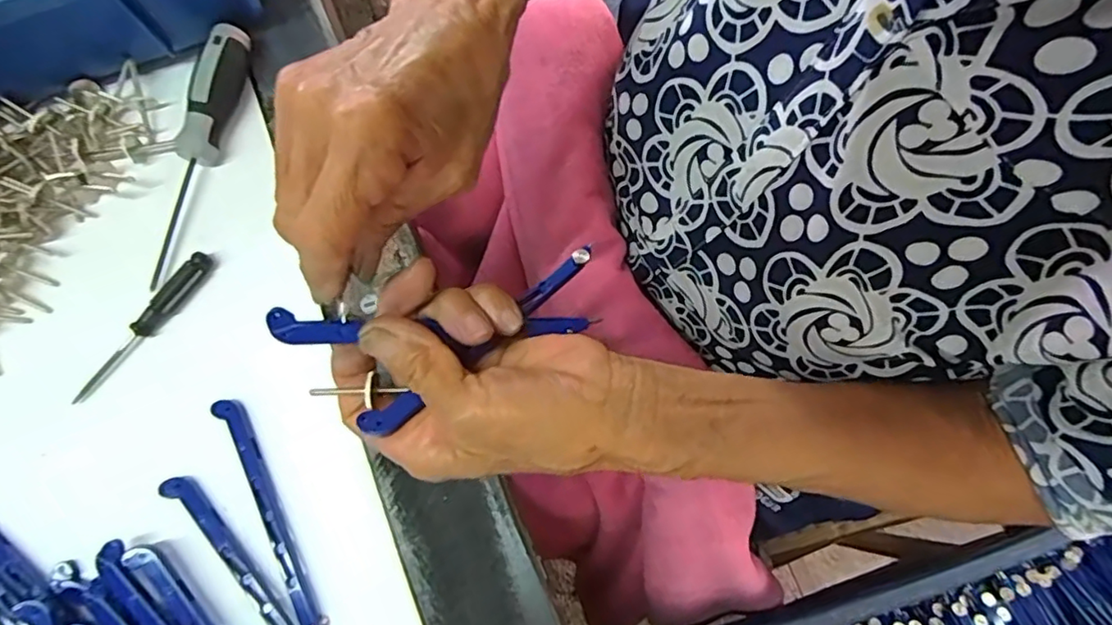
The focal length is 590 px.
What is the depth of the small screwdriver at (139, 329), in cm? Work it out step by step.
Edge pixels: (208, 254), (81, 402)
True size parallel to the image plane ≈ 9.8 cm
Size in the image = √((208 - 81)² + (402 - 254)²) = 195 px
Depth = focal length · true size / size in the image = 590 · 9.8 / 195 = 29.7 cm
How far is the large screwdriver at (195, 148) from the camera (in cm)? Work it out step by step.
Edge pixels: (236, 25), (150, 290)
True size parallel to the image plane ≈ 14.9 cm
Size in the image = √((236 - 150)² + (290 - 25)²) = 279 px
Depth = focal length · true size / size in the image = 590 · 14.9 / 279 = 31.5 cm
